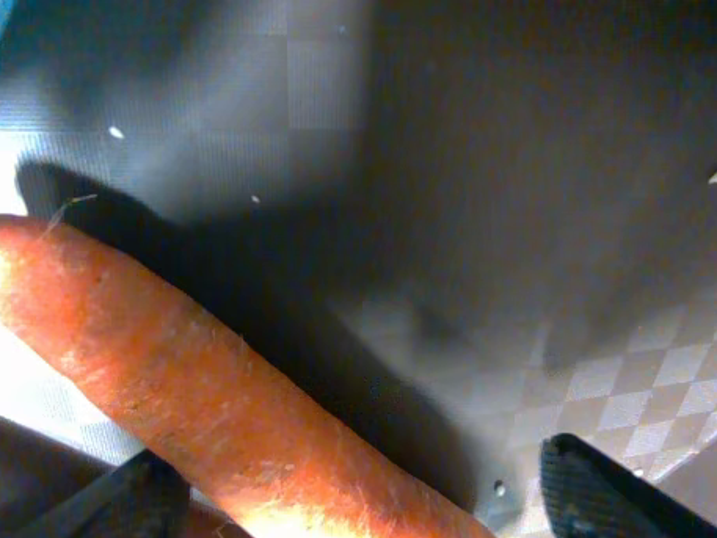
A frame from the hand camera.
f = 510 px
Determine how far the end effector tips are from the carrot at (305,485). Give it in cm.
1.8 centimeters.

